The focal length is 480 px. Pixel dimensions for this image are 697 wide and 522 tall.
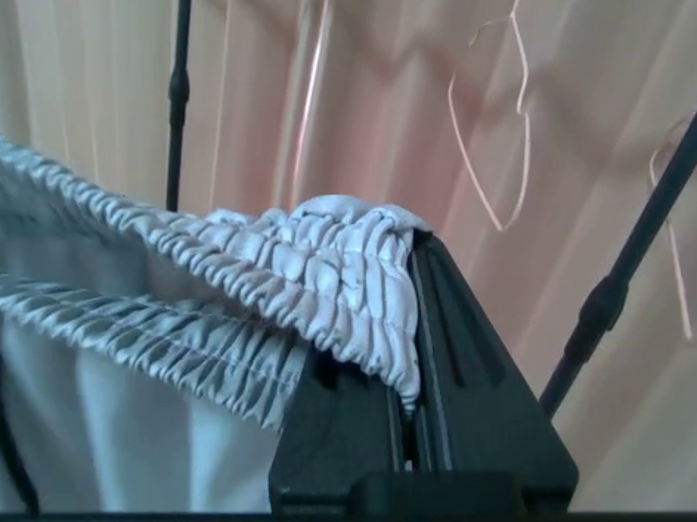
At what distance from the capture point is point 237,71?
79.6 centimetres

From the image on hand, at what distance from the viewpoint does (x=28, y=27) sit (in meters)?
1.10

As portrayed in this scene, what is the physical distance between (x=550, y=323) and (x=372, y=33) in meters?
0.51

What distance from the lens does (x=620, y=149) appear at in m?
0.59

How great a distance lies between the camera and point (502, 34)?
0.62m

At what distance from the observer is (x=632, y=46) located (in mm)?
550

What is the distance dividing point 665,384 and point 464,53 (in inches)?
21.66

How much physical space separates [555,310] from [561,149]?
0.802 ft

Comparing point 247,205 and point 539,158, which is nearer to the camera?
point 539,158

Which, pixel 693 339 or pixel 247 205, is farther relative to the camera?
pixel 247 205

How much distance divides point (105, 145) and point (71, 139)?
0.19m

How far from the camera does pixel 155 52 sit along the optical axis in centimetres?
91.7

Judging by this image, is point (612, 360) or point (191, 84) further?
point (191, 84)

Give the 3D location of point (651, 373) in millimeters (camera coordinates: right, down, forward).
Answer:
(442, 165, 684)

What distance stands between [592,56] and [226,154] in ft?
2.01

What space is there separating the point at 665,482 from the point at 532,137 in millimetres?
585

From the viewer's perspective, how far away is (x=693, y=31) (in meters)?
0.52

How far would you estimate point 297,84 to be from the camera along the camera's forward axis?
2.694 ft

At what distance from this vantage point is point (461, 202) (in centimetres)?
74.1

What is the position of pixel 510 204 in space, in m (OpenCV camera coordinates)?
(0.239, -0.084, 0.702)

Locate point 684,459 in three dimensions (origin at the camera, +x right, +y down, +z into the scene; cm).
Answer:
(51.1, 30.2, 71.1)
